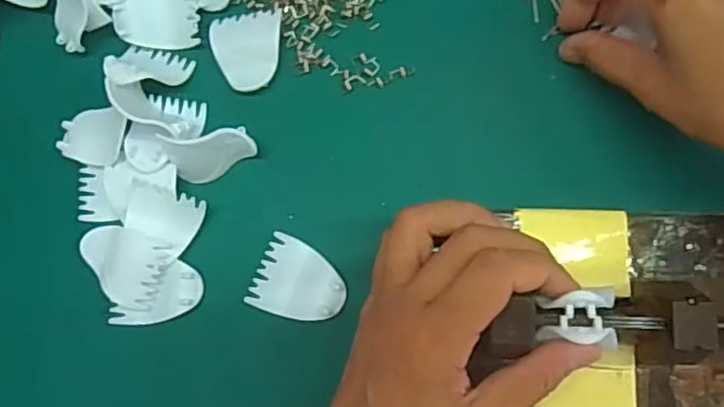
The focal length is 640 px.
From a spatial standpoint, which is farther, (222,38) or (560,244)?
(222,38)

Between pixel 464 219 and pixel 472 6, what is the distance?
126mm

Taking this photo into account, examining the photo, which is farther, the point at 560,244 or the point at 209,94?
the point at 209,94

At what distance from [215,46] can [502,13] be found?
154mm

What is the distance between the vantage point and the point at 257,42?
0.34 meters

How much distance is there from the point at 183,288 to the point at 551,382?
0.602 ft

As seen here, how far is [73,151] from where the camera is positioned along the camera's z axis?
33.8cm

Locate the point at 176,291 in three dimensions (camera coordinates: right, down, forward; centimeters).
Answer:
(-9.7, 4.6, 33.0)

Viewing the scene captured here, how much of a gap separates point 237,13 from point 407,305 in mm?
188

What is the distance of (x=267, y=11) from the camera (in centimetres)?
34.6

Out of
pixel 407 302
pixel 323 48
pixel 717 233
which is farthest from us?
pixel 323 48

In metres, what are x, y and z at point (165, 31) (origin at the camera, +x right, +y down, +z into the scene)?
(-0.107, -0.094, 0.343)

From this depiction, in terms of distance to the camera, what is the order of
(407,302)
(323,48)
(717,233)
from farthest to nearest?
(323,48) → (717,233) → (407,302)

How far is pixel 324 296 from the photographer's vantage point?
32.1 cm

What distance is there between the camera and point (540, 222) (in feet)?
1.03

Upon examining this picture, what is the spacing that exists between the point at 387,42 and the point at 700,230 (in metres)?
0.18

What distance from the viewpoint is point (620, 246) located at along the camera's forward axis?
12.13 inches

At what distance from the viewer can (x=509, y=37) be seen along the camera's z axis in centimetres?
33.7

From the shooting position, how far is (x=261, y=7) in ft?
1.14

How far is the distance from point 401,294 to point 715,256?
0.504 feet

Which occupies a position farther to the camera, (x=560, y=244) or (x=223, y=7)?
(x=223, y=7)

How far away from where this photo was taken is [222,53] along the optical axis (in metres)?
0.34

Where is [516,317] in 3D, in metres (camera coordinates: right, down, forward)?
(0.062, 0.047, 0.264)
